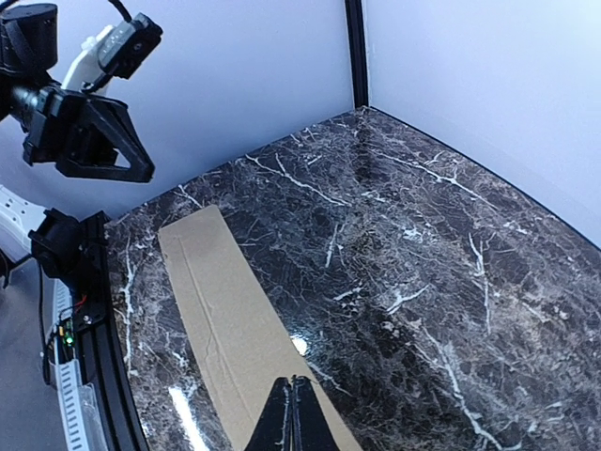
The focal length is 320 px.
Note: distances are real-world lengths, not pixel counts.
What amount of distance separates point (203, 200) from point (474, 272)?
0.490m

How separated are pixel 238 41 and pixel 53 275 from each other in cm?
56.6

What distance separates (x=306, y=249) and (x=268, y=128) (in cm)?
39.4

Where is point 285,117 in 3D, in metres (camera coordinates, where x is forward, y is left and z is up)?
(0.760, 0.016, 0.266)

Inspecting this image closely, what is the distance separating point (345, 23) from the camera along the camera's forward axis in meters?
0.689

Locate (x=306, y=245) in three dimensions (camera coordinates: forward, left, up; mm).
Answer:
(485, -22, -29)

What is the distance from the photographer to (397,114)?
29.43 inches

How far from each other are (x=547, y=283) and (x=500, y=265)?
0.082m

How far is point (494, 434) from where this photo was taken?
0.248m

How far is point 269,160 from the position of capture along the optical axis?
66.8cm

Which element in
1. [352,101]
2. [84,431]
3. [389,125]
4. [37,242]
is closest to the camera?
[84,431]

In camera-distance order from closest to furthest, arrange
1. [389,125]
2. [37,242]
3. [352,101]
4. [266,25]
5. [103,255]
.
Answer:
[37,242] → [103,255] → [266,25] → [389,125] → [352,101]

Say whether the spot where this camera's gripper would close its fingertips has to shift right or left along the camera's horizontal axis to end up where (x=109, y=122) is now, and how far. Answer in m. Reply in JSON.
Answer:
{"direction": "left", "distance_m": 0.140}

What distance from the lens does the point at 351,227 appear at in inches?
19.50

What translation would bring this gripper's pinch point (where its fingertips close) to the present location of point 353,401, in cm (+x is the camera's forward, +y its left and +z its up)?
(22.0, -6.7, -14.0)

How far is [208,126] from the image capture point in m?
0.674

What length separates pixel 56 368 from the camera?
37.4cm

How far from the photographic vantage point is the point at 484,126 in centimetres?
53.1

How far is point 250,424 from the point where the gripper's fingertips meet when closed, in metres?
0.265

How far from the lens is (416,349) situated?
1.122 ft

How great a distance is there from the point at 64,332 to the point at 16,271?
302mm

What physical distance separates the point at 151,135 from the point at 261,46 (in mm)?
306

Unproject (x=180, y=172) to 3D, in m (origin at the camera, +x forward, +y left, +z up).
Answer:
(0.698, 0.253, 0.123)

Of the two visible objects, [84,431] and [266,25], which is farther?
[266,25]

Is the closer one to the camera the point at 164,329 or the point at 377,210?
the point at 164,329

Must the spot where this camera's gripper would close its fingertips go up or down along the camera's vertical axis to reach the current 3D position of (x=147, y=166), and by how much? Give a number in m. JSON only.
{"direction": "up", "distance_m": 0.097}

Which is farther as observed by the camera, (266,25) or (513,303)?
(266,25)
